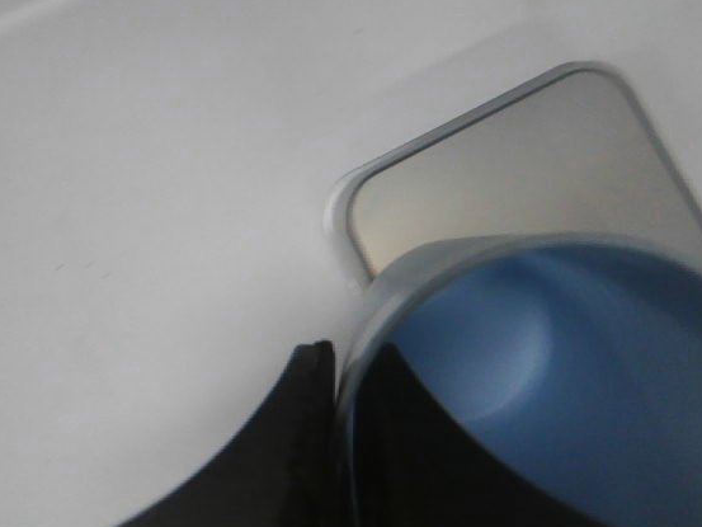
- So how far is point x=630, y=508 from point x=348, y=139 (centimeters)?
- It comes to 19.8 cm.
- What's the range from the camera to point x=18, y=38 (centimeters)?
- Roughly 29.6 cm from the viewpoint.
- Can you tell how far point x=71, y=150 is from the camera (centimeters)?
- Its depth is about 29.0 cm.
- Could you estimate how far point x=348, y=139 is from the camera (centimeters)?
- I'd say 29.8 cm.
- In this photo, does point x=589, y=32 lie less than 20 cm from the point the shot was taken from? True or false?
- False
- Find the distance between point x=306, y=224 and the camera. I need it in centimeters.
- Roughly 29.2 cm from the viewpoint.
